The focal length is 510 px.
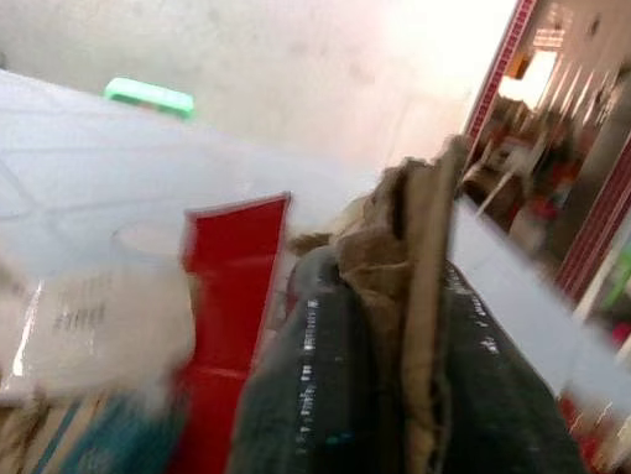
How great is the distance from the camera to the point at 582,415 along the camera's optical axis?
24.5 cm

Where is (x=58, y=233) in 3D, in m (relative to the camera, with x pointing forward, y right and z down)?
(0.315, -0.157, -0.002)

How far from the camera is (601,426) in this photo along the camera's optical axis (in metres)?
0.236

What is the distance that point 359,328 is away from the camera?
0.221 feet

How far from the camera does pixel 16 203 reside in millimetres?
336

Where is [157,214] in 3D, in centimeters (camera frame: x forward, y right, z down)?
(39.0, -12.0, -1.7)

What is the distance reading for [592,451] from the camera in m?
0.225

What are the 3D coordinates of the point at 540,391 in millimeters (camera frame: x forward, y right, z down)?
(65, 30, 20)

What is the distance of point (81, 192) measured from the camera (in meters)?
0.385

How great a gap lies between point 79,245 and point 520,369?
0.962ft

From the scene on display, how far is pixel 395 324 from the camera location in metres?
0.072

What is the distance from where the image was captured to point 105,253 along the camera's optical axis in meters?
0.309

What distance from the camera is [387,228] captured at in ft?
0.272
